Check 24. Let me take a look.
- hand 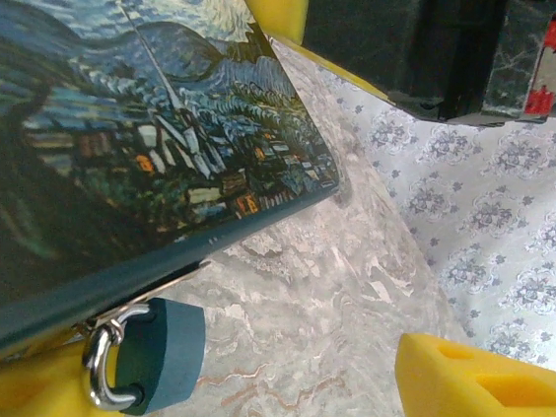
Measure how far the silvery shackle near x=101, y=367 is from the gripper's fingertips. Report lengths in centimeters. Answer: 3.8
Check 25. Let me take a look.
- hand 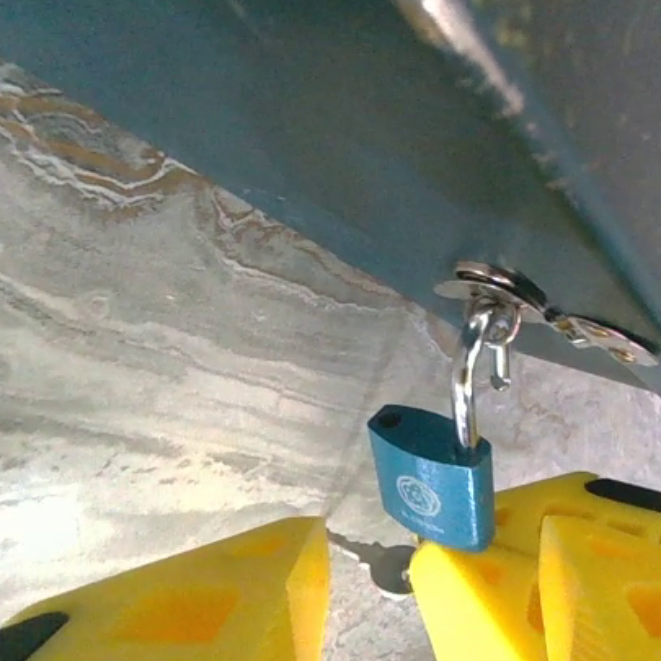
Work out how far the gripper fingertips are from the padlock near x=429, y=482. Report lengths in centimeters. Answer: 2.4
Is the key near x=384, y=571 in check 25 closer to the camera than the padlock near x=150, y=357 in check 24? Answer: no
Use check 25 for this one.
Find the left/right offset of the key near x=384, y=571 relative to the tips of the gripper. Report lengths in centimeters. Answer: 1.4 to the left
